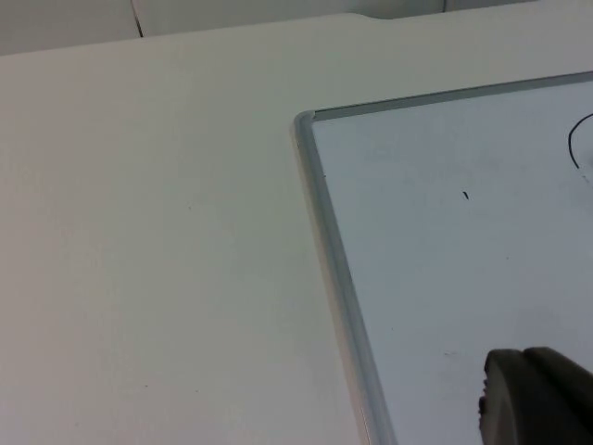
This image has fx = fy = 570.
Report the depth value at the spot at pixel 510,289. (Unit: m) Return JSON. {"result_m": 0.449}
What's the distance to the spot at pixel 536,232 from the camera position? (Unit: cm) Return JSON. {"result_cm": 48.5}
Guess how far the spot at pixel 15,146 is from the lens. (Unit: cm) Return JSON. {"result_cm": 58.4}
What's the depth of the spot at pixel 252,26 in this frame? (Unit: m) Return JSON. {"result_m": 0.723}
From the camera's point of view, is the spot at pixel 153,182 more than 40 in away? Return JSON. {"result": false}
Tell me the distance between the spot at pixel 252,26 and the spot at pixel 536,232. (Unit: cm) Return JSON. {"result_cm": 43.9}
